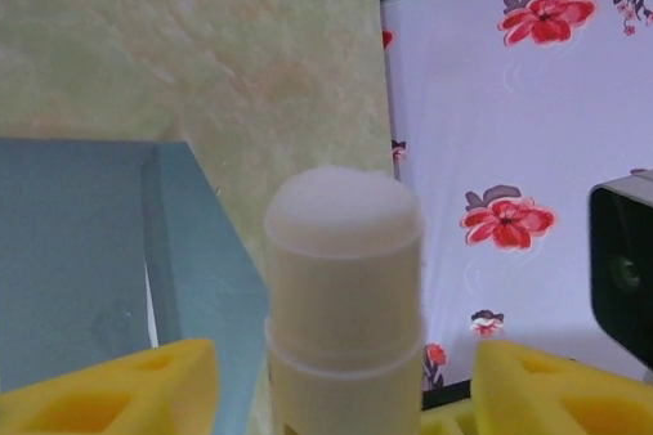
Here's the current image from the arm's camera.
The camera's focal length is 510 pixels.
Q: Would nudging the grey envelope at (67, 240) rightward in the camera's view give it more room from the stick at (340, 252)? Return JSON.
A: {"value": "no"}
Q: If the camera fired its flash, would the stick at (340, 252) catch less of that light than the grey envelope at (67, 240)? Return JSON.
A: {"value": "no"}
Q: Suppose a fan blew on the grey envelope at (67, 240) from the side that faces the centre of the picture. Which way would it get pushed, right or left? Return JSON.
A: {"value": "left"}
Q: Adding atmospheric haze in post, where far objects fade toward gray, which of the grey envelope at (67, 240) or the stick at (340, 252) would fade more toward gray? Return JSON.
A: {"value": "the grey envelope"}
